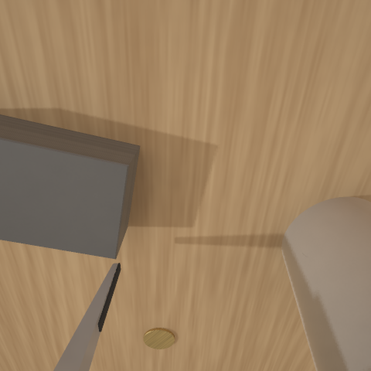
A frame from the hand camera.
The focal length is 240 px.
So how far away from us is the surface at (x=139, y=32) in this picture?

Around 92 millimeters

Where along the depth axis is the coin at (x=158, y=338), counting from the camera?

Around 175 millimeters

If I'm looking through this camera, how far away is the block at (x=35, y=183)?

Around 92 millimeters

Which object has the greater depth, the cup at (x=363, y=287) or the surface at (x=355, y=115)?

The surface at (x=355, y=115)

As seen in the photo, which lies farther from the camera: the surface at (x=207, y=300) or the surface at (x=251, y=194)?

The surface at (x=207, y=300)

